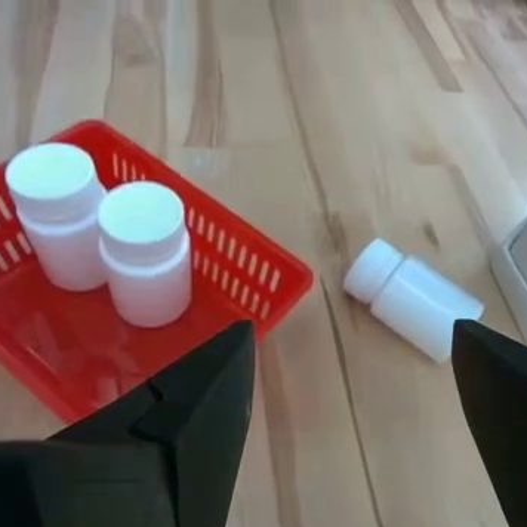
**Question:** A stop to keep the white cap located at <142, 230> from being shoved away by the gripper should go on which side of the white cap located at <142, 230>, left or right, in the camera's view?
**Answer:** left

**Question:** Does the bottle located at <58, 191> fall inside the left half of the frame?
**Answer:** yes

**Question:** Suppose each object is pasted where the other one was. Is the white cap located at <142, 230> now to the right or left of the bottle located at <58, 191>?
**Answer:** left

